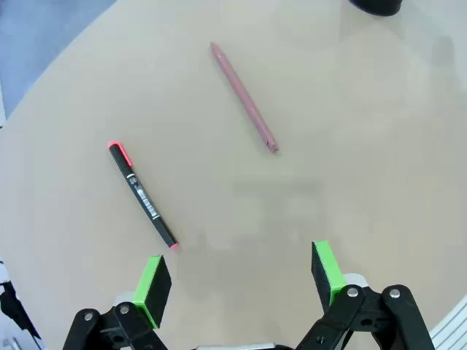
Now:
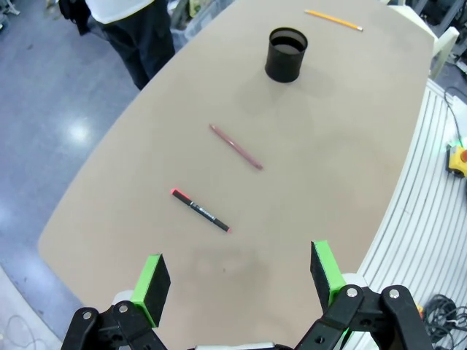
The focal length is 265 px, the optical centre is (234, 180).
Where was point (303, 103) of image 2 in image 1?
[395, 59]
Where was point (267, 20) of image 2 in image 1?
out of view
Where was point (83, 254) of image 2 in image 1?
[9, 194]
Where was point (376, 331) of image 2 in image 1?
on the gripper
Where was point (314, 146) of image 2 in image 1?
[394, 145]
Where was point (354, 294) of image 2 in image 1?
on the gripper
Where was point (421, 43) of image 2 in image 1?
out of view
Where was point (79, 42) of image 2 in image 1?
out of view
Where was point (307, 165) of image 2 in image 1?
[367, 177]
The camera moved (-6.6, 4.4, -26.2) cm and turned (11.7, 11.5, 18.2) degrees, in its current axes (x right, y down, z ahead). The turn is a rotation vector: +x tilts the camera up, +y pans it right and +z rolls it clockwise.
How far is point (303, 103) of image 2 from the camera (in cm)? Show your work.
Same point in image 1: (395, 59)
Lens distortion: too large to triangulate
Depth by eye ≈ 55.6 cm
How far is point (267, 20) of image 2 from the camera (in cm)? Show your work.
Same point in image 1: out of view, so can't triangulate
Depth by eye ≈ 63.2 cm
